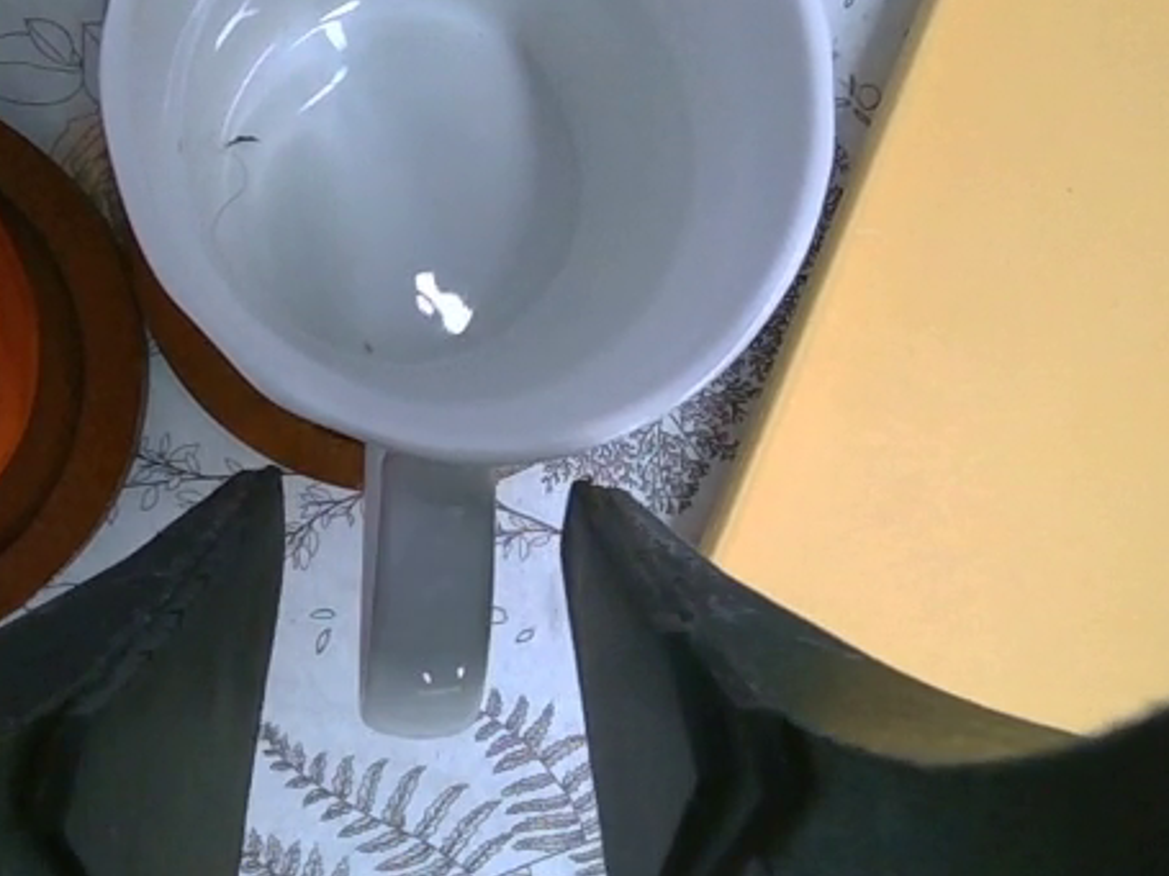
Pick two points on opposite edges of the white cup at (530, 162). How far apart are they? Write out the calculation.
Actual span ≈ 8.3 cm
Opposite edges: (197, 324), (826, 20)
Span in the image = √((826 - 197)² + (324 - 20)²) = 699 px
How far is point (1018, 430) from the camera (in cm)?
24.3
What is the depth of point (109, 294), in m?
0.207
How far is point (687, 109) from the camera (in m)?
0.165
